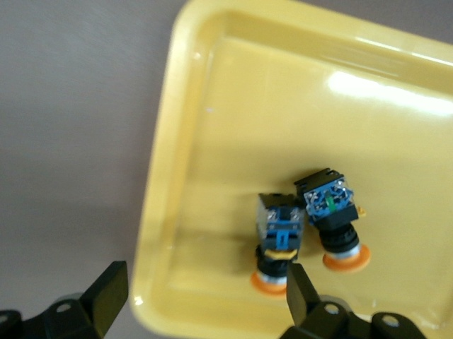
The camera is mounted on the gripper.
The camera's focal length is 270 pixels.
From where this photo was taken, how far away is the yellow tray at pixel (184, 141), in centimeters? 20.8 cm
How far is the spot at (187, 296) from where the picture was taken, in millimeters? 247 mm
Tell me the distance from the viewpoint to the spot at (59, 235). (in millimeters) 231 mm
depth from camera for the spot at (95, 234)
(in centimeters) 23.2 cm
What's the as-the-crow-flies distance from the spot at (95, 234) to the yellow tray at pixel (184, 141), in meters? 0.113 m
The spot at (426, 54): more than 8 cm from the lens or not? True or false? true
